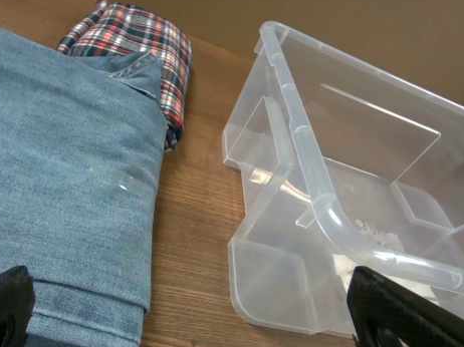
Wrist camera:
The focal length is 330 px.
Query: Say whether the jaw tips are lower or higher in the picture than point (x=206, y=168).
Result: lower
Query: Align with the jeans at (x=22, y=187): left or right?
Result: left
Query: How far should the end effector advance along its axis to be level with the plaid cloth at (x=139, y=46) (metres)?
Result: 0.315 metres
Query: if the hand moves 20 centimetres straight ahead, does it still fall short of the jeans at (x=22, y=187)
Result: no
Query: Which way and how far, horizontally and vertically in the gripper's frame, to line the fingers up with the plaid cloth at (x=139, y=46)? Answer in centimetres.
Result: left by 6.2 centimetres and up by 3.4 centimetres
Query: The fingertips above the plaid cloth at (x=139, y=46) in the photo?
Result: no
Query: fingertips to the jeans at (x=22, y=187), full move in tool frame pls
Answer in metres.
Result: left by 0.110 metres, down by 0.031 metres and forward by 0.111 metres
